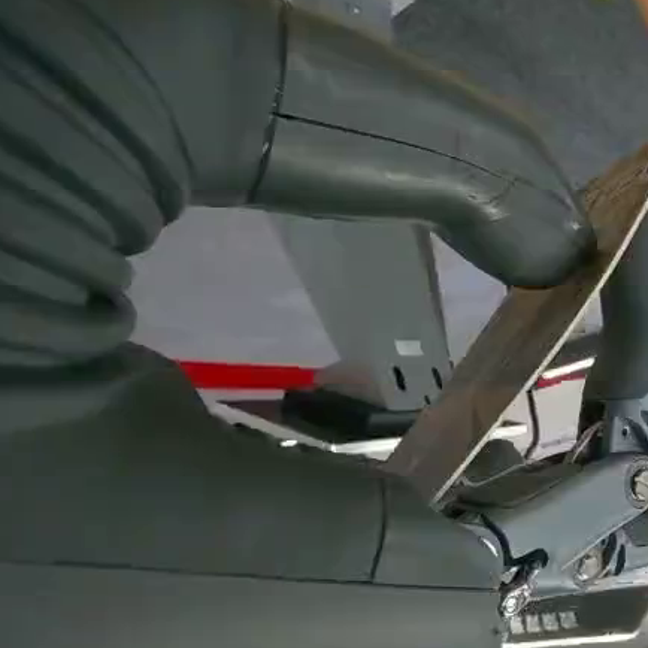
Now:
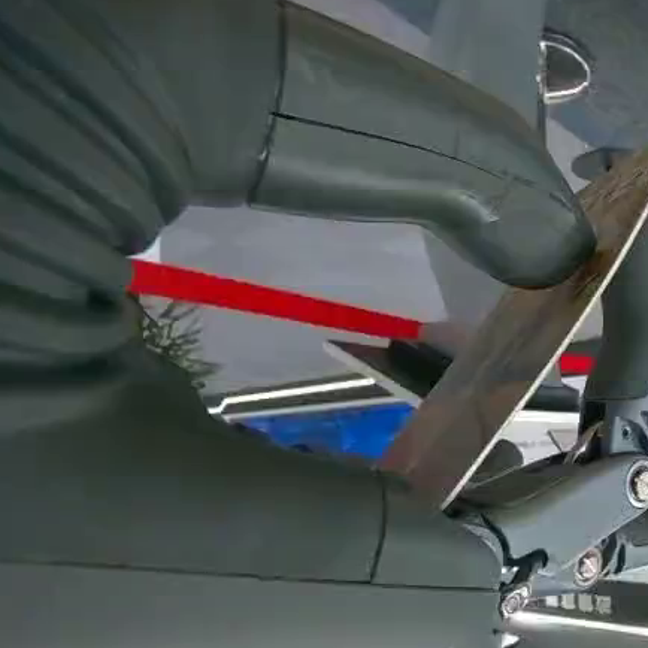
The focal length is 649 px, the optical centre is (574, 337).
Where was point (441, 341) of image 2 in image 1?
[343, 385]
